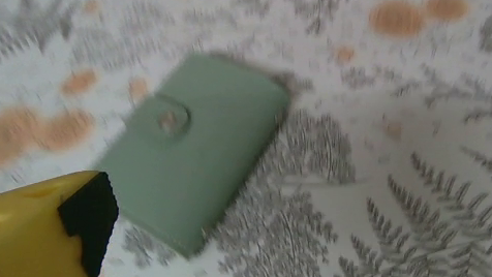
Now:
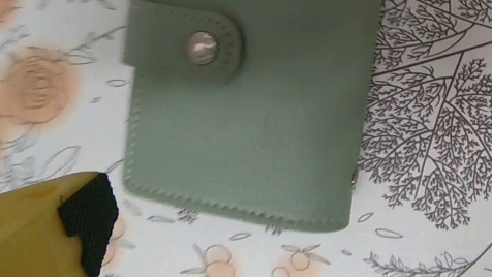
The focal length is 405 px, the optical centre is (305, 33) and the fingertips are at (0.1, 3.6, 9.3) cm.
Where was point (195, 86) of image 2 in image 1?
[152, 142]
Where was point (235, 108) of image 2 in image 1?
[165, 159]
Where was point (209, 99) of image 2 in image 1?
[155, 151]
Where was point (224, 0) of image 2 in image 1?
[189, 104]
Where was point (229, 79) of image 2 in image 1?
[172, 144]
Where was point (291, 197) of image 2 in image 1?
[171, 224]
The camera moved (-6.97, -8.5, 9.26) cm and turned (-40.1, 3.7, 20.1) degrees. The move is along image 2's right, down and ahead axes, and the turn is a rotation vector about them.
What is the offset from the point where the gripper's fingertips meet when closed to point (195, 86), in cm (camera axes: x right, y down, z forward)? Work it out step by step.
Match in image 1: (152, 142)
Lens distortion: small
With the camera's turn undone = (152, 142) rotated by (40.1, -3.7, -20.1) degrees = (115, -94)
Shift in y = -94 − 86 = -180 px
Pixels from centre = -94 − 33 = -127 px
Depth = (focal length × move down − pixels from centre × move ahead) ÷ shift = (405 × (-8.5) − (-127) × 9.26) ÷ (-180) = (-3442.5 − (-1176.02)) ÷ (-180) = -2266.48 ÷ (-180) = 12.6 cm
Right of the camera = (x − centre x) × depth ÷ focal length = (195 − 305) × 12.6 ÷ 405 = -3.4 cm
Down from the camera = (y − centre y) × depth ÷ focal length = (86 − 33) × 12.6 ÷ 405 = 1.6 cm
From the fingertips = (right, down, depth) − fingertips = (-3.4, 1.6, 12.6) − (0.1, 3.6, 9.3) = (-3.5, -2.0, 3.3) cm
Would the fingertips close on that exact spot? no
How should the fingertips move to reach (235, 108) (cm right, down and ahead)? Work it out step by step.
Match in image 1: (165, 159)
Lens distortion: small
With the camera's turn undone = (165, 159) rotated by (40.1, -3.7, -20.1) degrees = (137, -83)
Shift in y = -83 − 108 = -191 px
Pixels from centre = -83 − 33 = -116 px
Depth = (focal length × move down − pixels from centre × move ahead) ÷ shift = (405 × (-8.5) − (-116) × 9.26) ÷ (-191) = (-3442.5 − (-1074.16)) ÷ (-191) = -2368.34 ÷ (-191) = 12.4 cm
Right of the camera = (x − centre x) × depth ÷ focal length = (235 − 305) × 12.4 ÷ 405 = -2.1 cm
Down from the camera = (y − centre y) × depth ÷ focal length = (108 − 33) × 12.4 ÷ 405 = 2.3 cm
From the fingertips = (right, down, depth) − fingertips = (-2.1, 2.3, 12.4) − (0.1, 3.6, 9.3) = (-2.2, -1.3, 3.1) cm
Would the fingertips close on that exact spot? no
